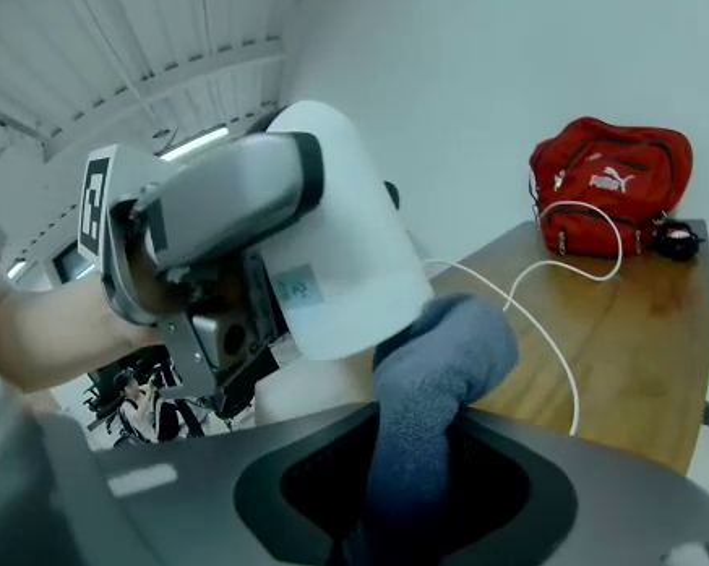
The Euclidean distance from point [456, 216] to the blue-grey cloth at [429, 383] measures 118.3cm.
Given the blue-grey cloth at [429, 383] and point [456, 216], the farther one from the lens is point [456, 216].
Of point [270, 383] and point [445, 222], the lower depth value goes to point [270, 383].
Looking at point [416, 177] and point [440, 117], the one further back is point [416, 177].
Between point [312, 433] and point [627, 305], the one that lies farther from the camera is point [627, 305].
